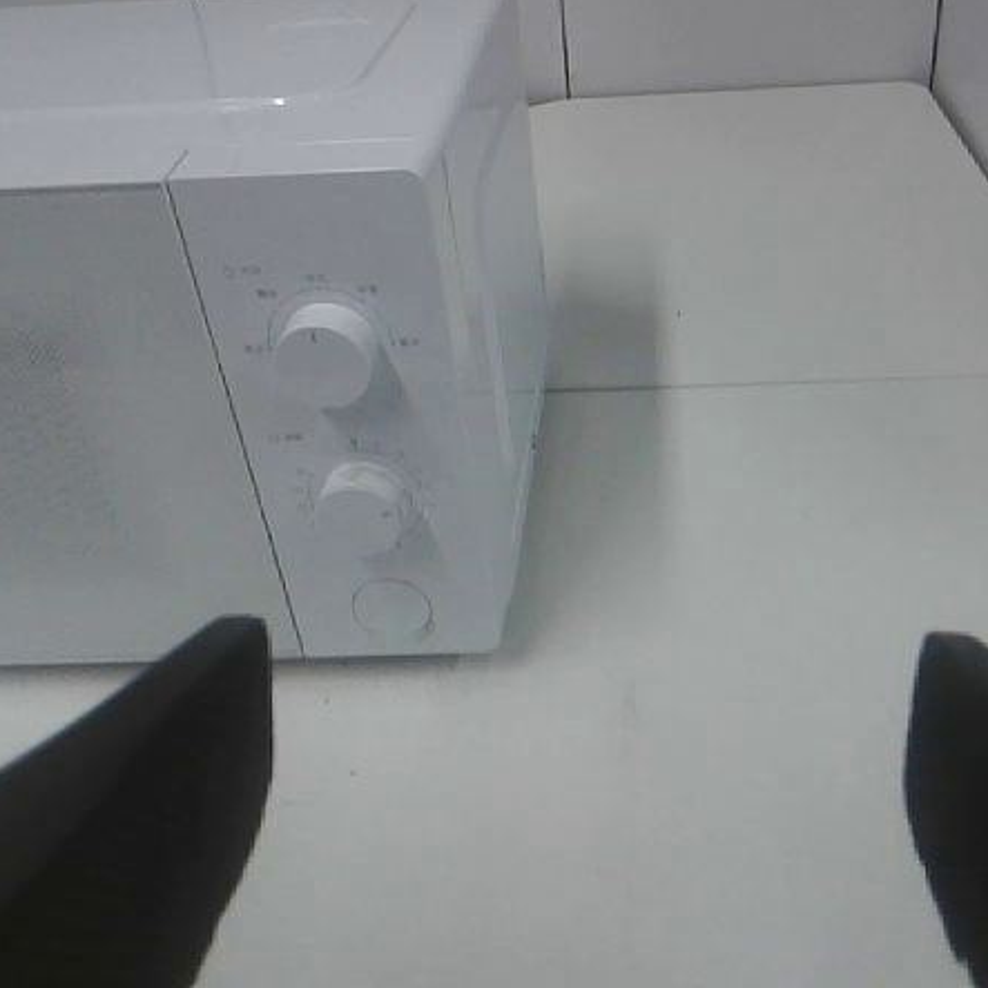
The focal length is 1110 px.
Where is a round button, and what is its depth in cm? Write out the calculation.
Position in the image: (389, 607)
Opposite edges: (353, 608), (431, 608)
Size in the image = 431 - 353 = 78 px
Physical size: about 3.5 cm
Depth = focal length * physical size / size in the image = 1110 * 3.5 / 78 = 49.8 cm
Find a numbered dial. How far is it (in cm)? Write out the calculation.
Position in the image: (328, 342)
Opposite edges: (304, 397), (350, 306)
Size in the image = sqrt((350 - 304)^2 + (397 - 306)^2) = 102 px
Physical size: about 3.9 cm
Depth = focal length * physical size / size in the image = 1110 * 3.9 / 102 = 42.4 cm
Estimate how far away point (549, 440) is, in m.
0.67
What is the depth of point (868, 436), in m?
0.65
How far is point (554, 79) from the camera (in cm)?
108.0
